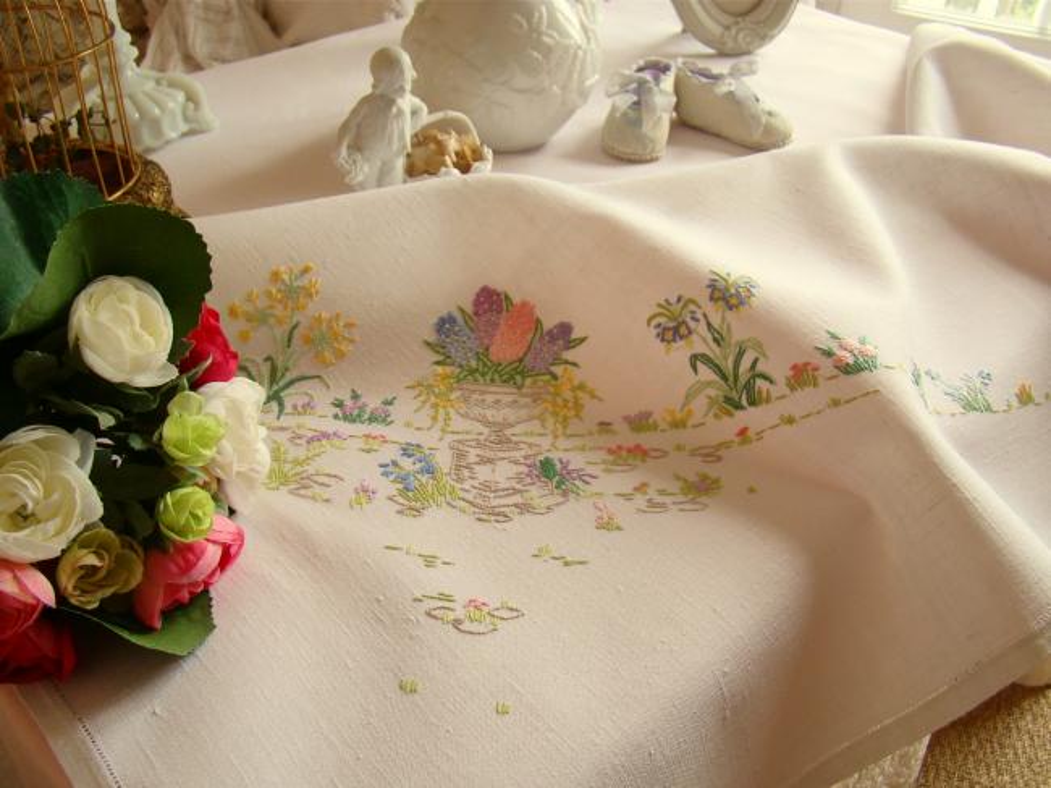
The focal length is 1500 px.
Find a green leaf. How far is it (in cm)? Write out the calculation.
Location: (170, 630)
Endpoints: (62, 609), (214, 627)
Span in the image = √((214 - 62)² + (627 - 609)²) = 153 px
Actual span ≈ 6.8 cm
Distance = focal length · actual span / span in the image = 1500 · 6.8 / 153 = 66.7 cm
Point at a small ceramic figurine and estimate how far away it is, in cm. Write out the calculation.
Location: (380, 125)
Endpoints: (362, 190), (401, 50)
Span in the image = √((401 - 362)² + (190 - 50)²) = 145 px
Actual span ≈ 9.1 cm
Distance = focal length · actual span / span in the image = 1500 · 9.1 / 145 = 94.1 cm
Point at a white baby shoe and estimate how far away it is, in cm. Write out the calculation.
Location: (728, 105)
Endpoints: (676, 75), (789, 141)
Span in the image = √((789 - 676)² + (141 - 75)²) = 131 px
Actual span ≈ 9.4 cm
Distance = focal length · actual span / span in the image = 1500 · 9.4 / 131 = 107.6 cm
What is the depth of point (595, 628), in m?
0.69
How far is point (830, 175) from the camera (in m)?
0.90
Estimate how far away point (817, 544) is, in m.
0.74
